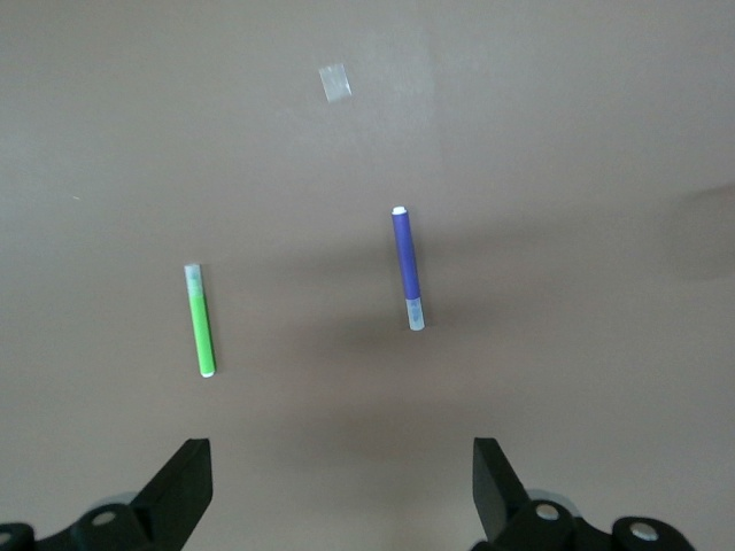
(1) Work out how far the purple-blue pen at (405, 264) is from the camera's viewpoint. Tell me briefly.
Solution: It's roughly 462 millimeters from the lens.
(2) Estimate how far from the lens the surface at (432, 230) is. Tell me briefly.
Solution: Depth: 459 millimeters.
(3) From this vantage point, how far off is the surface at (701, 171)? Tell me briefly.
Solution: Looks like 426 millimeters.
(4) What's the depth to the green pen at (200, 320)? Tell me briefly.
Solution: Maybe 497 millimeters.
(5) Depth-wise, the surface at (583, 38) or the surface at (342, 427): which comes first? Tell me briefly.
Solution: The surface at (583, 38) is nearer the lens.
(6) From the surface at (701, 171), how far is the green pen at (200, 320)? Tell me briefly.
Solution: 536 millimeters or so.
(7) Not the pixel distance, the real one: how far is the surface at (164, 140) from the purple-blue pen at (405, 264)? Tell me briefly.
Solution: Best guess: 278 millimeters.
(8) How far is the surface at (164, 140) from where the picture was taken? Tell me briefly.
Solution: Roughly 453 millimeters.
